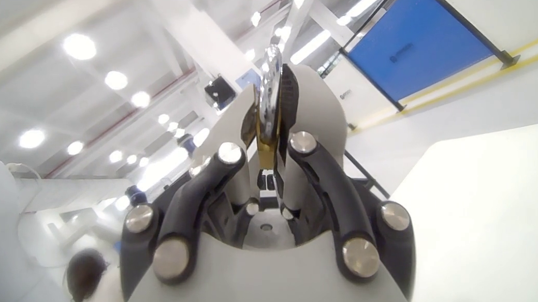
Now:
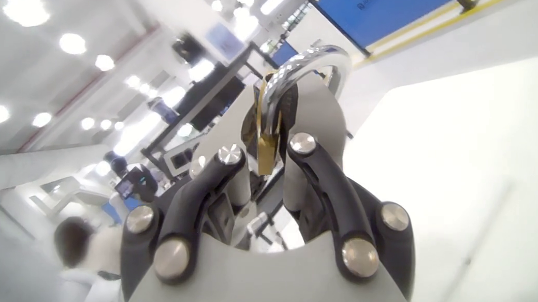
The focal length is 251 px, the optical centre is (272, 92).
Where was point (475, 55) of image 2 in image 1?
[520, 113]
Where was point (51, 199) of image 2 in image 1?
[67, 229]
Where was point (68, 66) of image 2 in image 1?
[107, 100]
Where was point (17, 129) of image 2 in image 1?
[49, 154]
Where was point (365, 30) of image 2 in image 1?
[397, 83]
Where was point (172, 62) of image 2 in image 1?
[203, 104]
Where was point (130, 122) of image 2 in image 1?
[154, 159]
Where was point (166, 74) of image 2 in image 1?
[195, 114]
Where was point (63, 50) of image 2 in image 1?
[107, 84]
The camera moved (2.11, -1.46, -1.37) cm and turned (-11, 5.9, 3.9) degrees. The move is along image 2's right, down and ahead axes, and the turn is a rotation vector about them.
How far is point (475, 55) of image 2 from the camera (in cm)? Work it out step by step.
Same point in image 1: (520, 113)
Lens distortion: too large to triangulate
Depth ~ 159.3 cm
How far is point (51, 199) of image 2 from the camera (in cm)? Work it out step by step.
Same point in image 1: (67, 229)
Lens distortion: too large to triangulate
Depth ~ 464.9 cm
